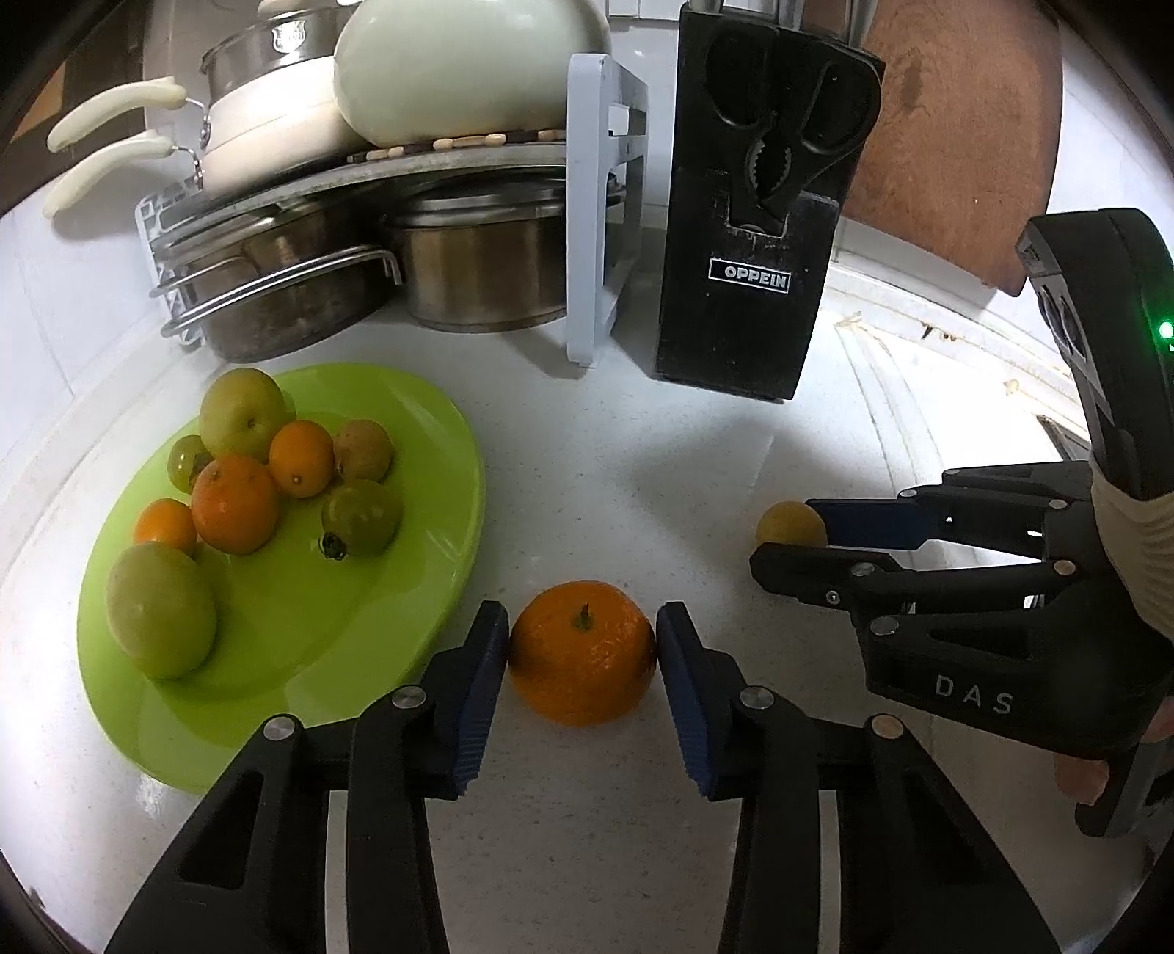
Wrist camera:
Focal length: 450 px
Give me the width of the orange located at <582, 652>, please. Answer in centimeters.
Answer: approx. 3.7 cm
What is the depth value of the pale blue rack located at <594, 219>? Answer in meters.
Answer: approx. 0.168 m
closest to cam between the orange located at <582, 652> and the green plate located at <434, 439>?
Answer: the orange
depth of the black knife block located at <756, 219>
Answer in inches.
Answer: approx. 6.9 in
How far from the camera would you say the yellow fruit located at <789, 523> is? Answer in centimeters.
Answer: approx. 15.0 cm
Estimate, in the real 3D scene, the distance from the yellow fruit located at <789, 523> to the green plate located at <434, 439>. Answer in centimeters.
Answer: approx. 14.5 cm
